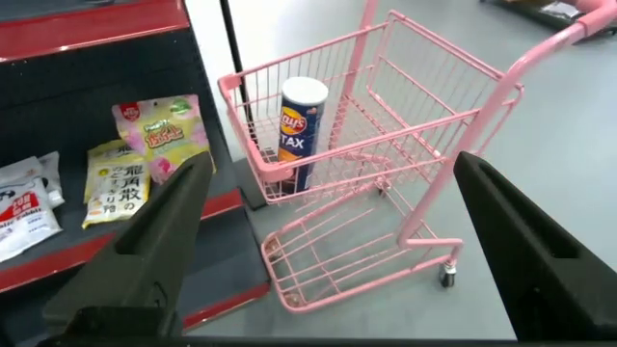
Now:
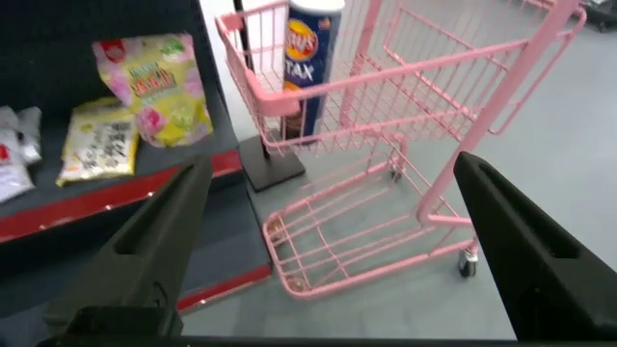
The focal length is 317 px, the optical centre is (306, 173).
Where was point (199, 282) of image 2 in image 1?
[203, 302]
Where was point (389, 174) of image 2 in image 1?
[377, 192]
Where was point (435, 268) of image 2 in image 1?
[418, 280]
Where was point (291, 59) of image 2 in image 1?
[285, 133]
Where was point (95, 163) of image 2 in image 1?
[115, 206]
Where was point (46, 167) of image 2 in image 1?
[69, 209]
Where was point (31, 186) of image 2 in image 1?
[59, 229]
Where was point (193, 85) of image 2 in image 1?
[199, 136]
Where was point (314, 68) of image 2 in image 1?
[304, 140]
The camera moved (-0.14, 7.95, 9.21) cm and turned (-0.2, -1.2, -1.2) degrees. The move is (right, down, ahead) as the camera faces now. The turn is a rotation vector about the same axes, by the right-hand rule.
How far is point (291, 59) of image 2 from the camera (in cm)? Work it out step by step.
In image 1: (285, 133)
Lens distortion: small
With the camera's turn undone = (285, 133) rotated by (0.2, 1.2, 1.2) degrees = (293, 132)
Disparity in y = 132 - 59 = 73 px
Pixels from centre = 132 - 173 = -41 px
Depth = (focal length · move down - pixels from centre · move ahead) / disparity = (317 · 7.95 - (-41) · 9.21) / 73 = (2520.15 - (-377.61)) / 73 = 2897.76 / 73 = 39.7 cm
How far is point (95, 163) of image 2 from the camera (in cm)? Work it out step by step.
In image 1: (115, 206)
Lens distortion: small
With the camera's turn undone = (115, 206) rotated by (0.2, 1.2, 1.2) degrees = (123, 201)
Disparity in y = 201 - 163 = 38 px
Pixels from centre = 201 - 173 = 28 px
Depth = (focal length · move down - pixels from centre · move ahead) / disparity = (317 · 7.95 - 28 · 9.21) / 38 = (2520.15 - 257.88) / 38 = 2262.27 / 38 = 59.5 cm
